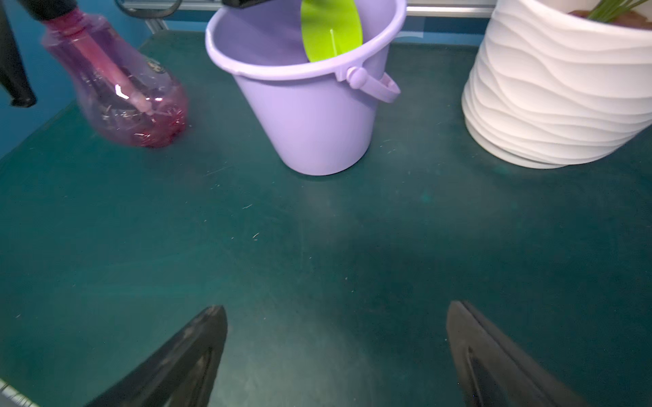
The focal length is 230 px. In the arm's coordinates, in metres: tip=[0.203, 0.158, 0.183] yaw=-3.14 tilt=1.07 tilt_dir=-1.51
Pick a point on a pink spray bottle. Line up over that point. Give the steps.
Pink spray bottle: at (116, 88)
Going straight down, the gripper lands at: (350, 347)
Gap right in the image ≈ -0.318 m
Gap up in the image ≈ 0.288 m
Image right, in the arm's axes = (cos(yaw), sin(yaw)) = (cos(-3.14), sin(-3.14)) = (-1.000, -0.002)
Image up, in the arm's axes = (-sin(yaw), cos(yaw)) = (0.002, -1.000)
Move = gap right * image right + gap up * image up = -0.318 * (-1.000, -0.002) + 0.288 * (0.002, -1.000) = (0.319, -0.287) m
New position = tip + move = (0.203, 0.158) + (0.319, -0.287) = (0.522, -0.129) m
Length of the move = sqrt(0.319^2 + (-0.287)^2) = 0.429 m
Lined up to begin with (within 0.02 m)? 0.429 >= 0.02, so no
